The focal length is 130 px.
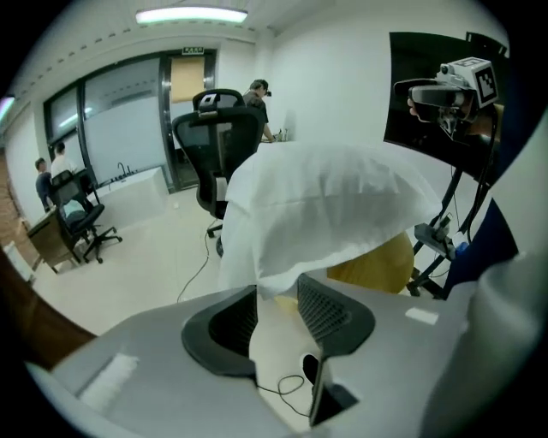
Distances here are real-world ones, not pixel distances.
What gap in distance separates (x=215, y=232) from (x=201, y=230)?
18.0 cm

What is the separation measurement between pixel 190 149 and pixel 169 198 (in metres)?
1.939

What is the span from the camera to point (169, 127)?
1.579m

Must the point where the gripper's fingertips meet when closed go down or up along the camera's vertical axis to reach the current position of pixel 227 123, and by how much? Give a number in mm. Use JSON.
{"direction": "up", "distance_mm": 512}

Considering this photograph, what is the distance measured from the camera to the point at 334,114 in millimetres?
1066

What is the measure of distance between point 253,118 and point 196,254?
1.164 meters

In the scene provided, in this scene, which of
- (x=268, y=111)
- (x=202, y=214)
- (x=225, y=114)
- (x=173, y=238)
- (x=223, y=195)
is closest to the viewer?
(x=225, y=114)

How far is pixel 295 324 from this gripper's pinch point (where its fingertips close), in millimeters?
826

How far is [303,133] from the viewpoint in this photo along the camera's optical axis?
4.874 feet

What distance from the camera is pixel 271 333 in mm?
608

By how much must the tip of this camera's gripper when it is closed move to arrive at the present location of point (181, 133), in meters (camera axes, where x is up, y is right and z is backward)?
(0.506, -0.529, -0.443)

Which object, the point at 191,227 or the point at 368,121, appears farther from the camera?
the point at 191,227

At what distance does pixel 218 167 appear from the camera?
2.472 ft

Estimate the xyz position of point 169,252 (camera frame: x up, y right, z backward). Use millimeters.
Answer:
(-370, -1042, -1039)

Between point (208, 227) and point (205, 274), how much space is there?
0.600 metres

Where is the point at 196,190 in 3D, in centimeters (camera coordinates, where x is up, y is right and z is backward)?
(47.3, -149.7, -219.7)

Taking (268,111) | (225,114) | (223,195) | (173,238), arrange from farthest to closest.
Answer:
(268,111) > (173,238) > (223,195) > (225,114)

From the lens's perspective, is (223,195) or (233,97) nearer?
(233,97)

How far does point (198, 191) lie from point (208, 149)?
32.3 centimetres

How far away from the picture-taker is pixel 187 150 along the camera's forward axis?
631 mm

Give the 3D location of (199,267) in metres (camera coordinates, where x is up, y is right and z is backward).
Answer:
(-0.439, -0.646, -0.953)

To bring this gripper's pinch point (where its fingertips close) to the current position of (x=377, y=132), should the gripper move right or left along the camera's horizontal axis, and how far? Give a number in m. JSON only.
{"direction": "right", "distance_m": 0.854}

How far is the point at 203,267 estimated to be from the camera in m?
0.958

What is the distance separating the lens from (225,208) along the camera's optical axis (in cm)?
85.4

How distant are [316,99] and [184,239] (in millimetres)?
2133

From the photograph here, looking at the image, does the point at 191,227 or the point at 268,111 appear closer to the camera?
the point at 191,227

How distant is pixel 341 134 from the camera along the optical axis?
1.102 meters
